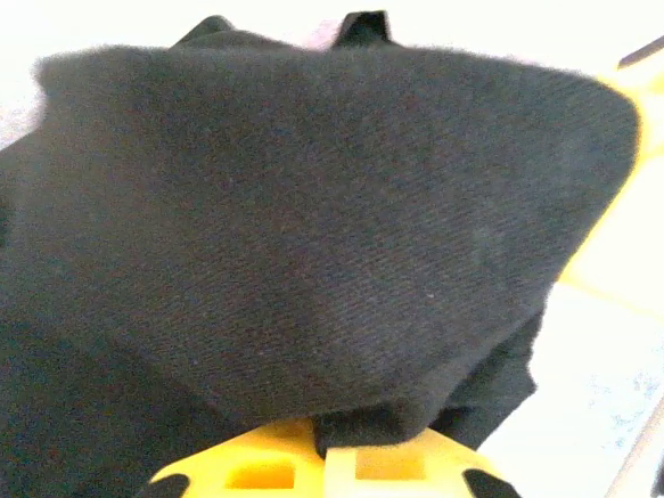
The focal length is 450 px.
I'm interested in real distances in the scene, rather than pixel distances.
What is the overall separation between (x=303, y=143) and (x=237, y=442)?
0.049 m

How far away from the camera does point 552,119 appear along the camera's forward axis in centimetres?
5.9

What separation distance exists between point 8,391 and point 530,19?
49.2 centimetres

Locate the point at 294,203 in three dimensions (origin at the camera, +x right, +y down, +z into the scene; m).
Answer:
(-0.005, -0.006, 0.062)

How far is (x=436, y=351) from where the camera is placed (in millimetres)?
61

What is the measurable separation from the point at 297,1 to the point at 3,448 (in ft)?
1.082

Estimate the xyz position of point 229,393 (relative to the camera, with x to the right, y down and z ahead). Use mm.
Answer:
(-16, 22, 68)

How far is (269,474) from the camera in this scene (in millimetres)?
71

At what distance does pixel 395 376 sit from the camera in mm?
60

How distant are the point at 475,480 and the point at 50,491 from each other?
0.515 ft

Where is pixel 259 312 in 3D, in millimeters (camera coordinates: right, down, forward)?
(-10, 9, 64)

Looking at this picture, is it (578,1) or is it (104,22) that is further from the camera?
(578,1)

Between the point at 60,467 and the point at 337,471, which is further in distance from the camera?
the point at 60,467

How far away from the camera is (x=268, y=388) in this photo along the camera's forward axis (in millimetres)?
65

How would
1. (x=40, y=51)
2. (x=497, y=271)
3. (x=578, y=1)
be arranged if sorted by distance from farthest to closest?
(x=578, y=1) → (x=40, y=51) → (x=497, y=271)

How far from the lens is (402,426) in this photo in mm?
69

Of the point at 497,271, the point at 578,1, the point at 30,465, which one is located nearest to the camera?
the point at 497,271

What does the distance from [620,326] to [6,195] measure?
41.0cm

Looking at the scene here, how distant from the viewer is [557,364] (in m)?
0.316

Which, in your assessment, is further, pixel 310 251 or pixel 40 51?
pixel 40 51

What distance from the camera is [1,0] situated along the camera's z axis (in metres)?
0.259

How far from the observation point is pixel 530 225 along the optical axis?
60 mm
